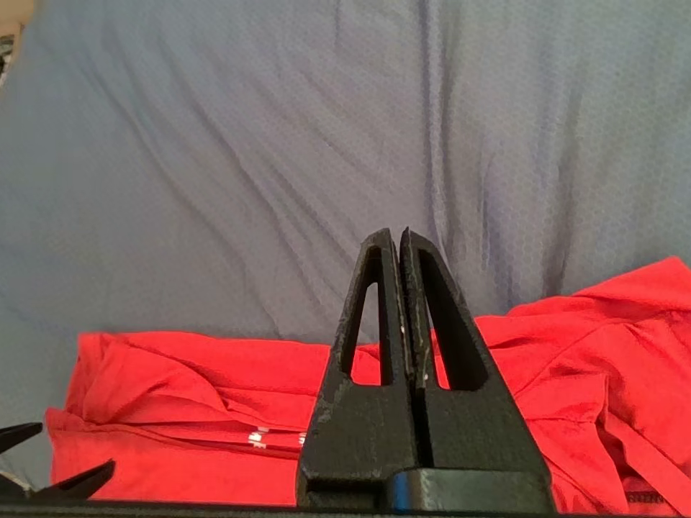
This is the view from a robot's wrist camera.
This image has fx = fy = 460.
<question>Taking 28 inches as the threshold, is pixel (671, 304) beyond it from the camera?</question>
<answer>no</answer>
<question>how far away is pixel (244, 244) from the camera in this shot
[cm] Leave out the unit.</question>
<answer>46.4</answer>
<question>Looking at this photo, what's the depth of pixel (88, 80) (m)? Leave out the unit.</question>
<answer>0.596</answer>
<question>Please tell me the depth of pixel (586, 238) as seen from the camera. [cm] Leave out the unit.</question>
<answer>37.3</answer>
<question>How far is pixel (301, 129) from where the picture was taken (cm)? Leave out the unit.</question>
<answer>48.7</answer>
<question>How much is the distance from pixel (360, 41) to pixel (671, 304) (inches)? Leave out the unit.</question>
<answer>15.2</answer>
